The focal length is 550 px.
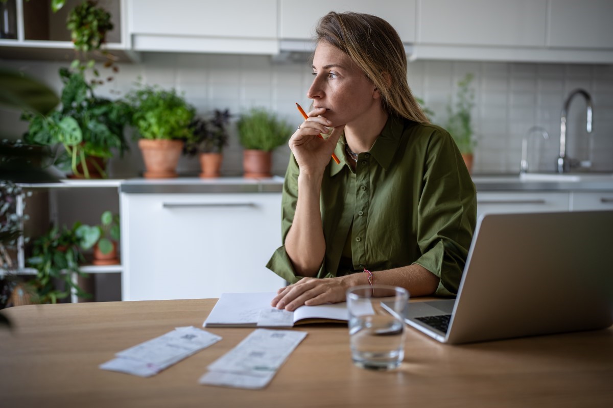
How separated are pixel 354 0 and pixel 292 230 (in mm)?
1681

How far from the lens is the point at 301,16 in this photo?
8.84ft

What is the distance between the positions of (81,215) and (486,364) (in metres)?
2.63

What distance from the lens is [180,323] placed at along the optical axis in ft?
3.18

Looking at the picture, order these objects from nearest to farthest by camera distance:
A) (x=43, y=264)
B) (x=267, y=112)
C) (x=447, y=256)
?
(x=447, y=256)
(x=43, y=264)
(x=267, y=112)

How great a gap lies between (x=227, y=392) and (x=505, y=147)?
302 cm

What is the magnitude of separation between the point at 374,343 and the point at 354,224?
0.79m

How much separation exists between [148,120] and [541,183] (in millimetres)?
1914

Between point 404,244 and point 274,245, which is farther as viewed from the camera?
point 274,245

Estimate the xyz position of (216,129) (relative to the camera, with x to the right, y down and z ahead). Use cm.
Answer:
(-50, -41, 304)

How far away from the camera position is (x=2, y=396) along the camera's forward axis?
0.68 metres

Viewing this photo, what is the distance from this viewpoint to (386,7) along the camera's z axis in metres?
2.78

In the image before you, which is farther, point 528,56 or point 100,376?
point 528,56

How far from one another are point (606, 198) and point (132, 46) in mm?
2395

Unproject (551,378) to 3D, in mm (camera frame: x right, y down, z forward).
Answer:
(331, 235, 745)

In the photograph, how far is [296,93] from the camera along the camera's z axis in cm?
314

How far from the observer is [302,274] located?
4.86 feet

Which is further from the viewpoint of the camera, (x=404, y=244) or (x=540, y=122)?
(x=540, y=122)

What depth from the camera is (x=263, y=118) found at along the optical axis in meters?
2.93

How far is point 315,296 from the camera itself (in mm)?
1067

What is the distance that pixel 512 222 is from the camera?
0.76 metres

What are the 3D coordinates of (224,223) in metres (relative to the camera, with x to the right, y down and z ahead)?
(-0.37, 0.09, 2.48)

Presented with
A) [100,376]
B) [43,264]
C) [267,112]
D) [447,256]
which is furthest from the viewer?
[267,112]
